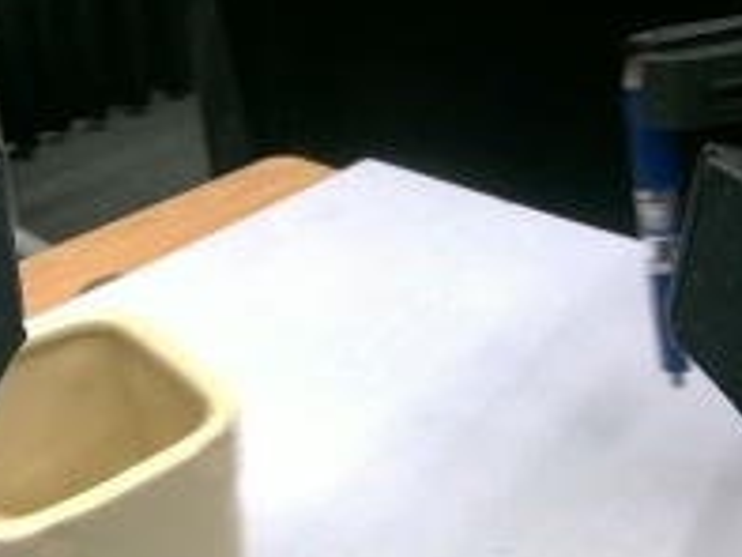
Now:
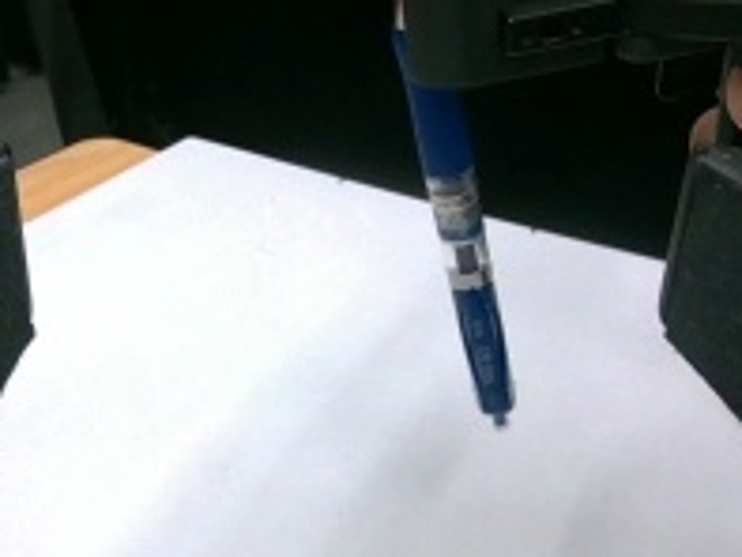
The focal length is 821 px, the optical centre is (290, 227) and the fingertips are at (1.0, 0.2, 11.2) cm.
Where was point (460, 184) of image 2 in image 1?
[666, 195]
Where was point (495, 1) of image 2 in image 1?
[703, 74]
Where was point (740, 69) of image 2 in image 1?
out of view
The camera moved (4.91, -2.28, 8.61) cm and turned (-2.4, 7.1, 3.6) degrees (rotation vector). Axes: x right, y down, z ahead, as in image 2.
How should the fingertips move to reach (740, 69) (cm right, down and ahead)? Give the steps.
In image 1: out of view, so can't triangulate
Depth ≈ 16.6 cm
Right of the camera = (x - centre x) · depth / focal length = (740 - 290) · 16.6 / 821 = 9.1 cm
Down from the camera = (y - centre y) · depth / focal length = (69 - 227) · 16.6 / 821 = -3.2 cm
Offset = (right, down, depth) - fingertips = (9.1, -3.2, 16.6) - (1.0, 0.2, 11.2) = (8.1, -3.4, 5.4) cm
Would the fingertips close on that exact spot? no
